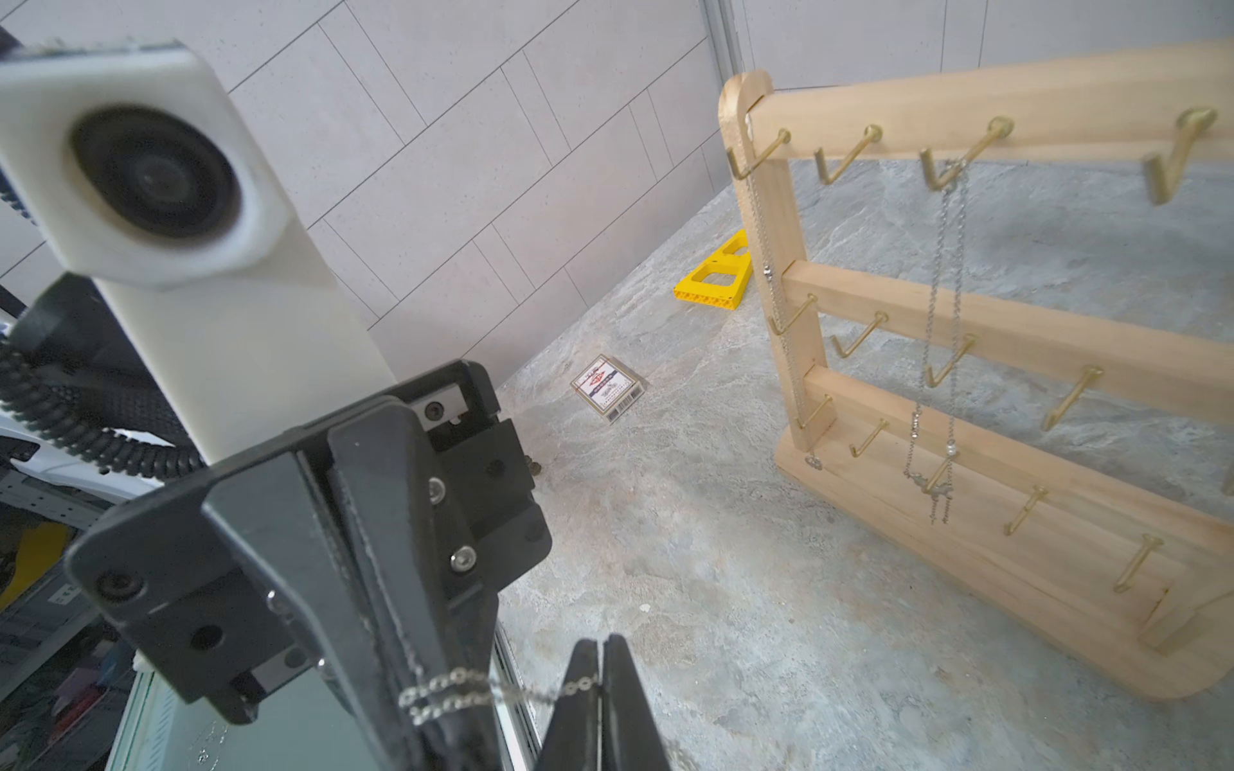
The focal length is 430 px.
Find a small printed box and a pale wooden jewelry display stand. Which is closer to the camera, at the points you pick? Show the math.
Small printed box: at (610, 387), depth ≈ 54.4 cm
Pale wooden jewelry display stand: at (1103, 563), depth ≈ 25.4 cm
Compare the depths: 25.4 < 54.4
Closer to the camera: pale wooden jewelry display stand
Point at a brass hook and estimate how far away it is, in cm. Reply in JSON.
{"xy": [1000, 126], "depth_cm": 13.6}
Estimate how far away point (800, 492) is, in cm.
37.6
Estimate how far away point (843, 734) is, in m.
0.275
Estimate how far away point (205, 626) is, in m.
0.114
